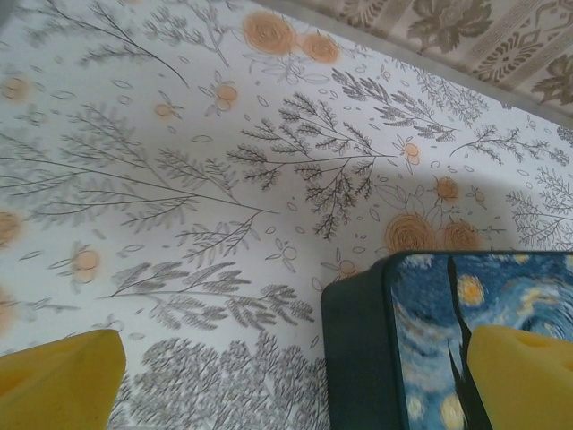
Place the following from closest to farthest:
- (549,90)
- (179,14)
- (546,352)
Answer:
(546,352) < (179,14) < (549,90)

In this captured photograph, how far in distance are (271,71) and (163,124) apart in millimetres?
87

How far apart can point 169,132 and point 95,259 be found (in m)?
0.08

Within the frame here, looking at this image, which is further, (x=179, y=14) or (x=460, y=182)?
(x=460, y=182)

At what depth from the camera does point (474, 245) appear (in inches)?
9.76

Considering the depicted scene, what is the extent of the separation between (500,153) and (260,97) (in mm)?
203

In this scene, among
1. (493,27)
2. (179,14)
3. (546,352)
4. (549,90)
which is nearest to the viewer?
(546,352)

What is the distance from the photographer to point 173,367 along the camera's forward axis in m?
0.17

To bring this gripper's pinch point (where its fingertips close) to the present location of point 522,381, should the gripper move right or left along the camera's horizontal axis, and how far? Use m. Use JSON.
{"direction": "right", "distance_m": 0.048}

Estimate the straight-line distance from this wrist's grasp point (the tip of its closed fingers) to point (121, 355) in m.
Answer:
0.05

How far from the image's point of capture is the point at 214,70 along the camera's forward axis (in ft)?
0.77

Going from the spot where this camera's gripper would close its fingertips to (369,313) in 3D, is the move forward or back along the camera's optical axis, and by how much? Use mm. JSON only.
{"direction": "forward", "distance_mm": 50}

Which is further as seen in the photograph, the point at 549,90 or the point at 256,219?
the point at 549,90

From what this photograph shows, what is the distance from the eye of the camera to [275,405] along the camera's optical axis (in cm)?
17.8

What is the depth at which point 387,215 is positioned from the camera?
235mm

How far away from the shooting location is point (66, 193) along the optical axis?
0.600 ft

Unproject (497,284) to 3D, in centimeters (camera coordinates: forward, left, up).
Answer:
(14.8, -8.9, -2.9)

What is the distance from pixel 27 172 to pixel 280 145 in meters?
0.14

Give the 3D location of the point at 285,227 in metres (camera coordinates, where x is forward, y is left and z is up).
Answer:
(0.211, 0.003, -0.007)

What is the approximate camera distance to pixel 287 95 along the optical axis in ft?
0.80

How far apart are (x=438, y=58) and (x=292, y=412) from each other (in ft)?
1.06

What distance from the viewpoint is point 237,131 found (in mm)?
224

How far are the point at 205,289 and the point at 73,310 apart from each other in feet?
0.21

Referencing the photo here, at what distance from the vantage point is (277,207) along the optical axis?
21.4 cm

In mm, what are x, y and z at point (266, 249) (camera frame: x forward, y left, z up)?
(204, 14, -20)

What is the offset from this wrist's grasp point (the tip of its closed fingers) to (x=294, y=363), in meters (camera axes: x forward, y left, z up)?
(0.094, -0.001, -0.045)

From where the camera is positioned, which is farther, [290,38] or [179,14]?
[290,38]
